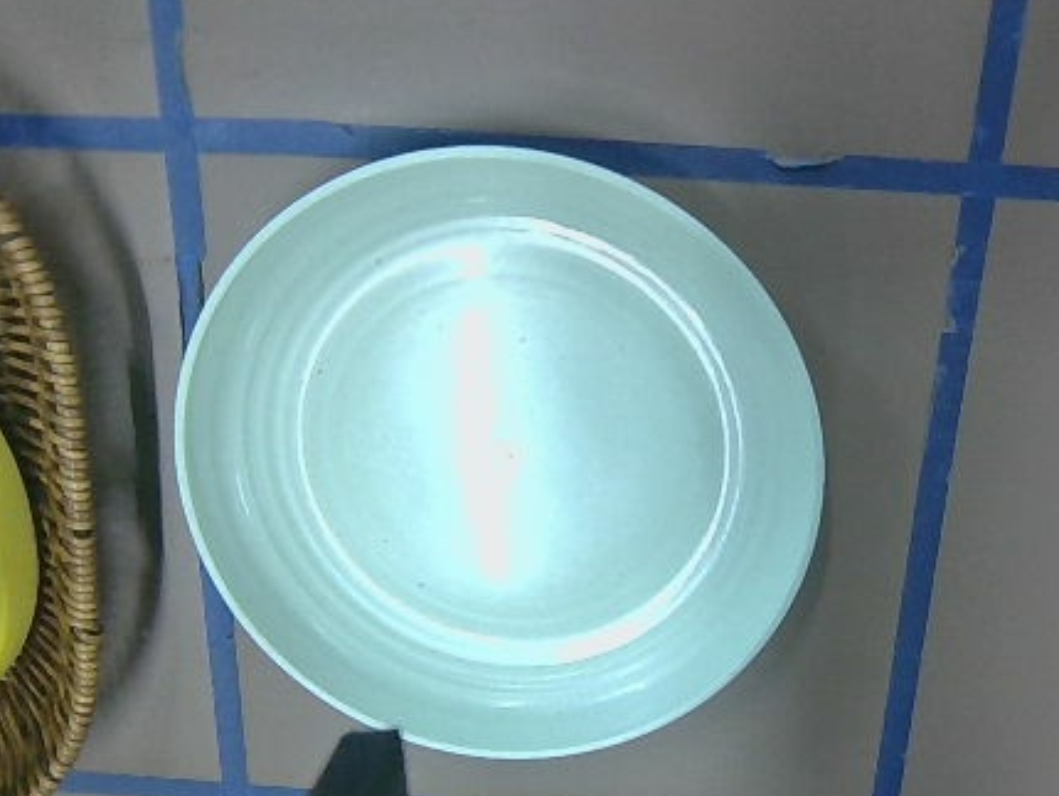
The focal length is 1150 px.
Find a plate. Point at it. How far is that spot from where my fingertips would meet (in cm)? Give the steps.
Where the fingertips would meet: at (750, 754), depth ≈ 15.9 cm
Plate: at (503, 434), depth ≈ 36.5 cm
Ahead = object depth - fingertip depth = 36.5 - 15.9 = 20.6 cm
Right of the fingertips ≈ -6.3 cm
Down from the fingertips ≈ -5.1 cm
Distance = sqrt(ahead^2 + right^2 + down^2) = sqrt(20.6^2 + (-6.3)^2 + (-5.1)^2) = 22.1 cm
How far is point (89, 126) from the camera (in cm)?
34.1
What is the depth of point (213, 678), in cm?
40.9
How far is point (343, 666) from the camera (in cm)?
38.3
